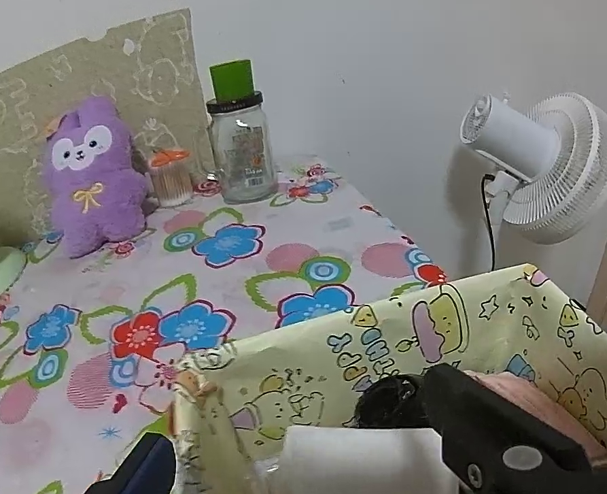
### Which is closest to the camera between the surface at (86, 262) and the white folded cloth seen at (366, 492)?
The white folded cloth seen at (366, 492).

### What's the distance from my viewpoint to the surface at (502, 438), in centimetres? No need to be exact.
Close to 7 centimetres.

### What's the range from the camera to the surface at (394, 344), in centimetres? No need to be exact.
I'd estimate 20 centimetres.

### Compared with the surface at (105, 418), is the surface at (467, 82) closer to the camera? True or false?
false

